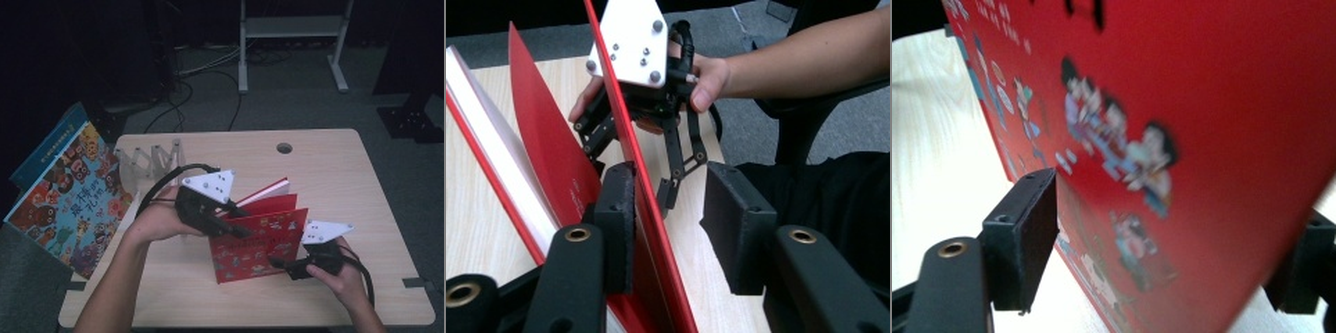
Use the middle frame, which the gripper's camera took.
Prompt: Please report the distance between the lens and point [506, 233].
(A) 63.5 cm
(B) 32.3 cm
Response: B

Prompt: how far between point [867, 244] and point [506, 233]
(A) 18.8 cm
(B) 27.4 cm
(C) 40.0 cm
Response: C

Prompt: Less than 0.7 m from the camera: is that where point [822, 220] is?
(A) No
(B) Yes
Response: B

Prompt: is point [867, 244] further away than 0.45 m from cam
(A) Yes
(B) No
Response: B

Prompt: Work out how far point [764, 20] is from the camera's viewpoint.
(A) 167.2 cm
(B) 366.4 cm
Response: A

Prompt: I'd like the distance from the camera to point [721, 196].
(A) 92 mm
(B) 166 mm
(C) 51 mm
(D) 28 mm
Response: A

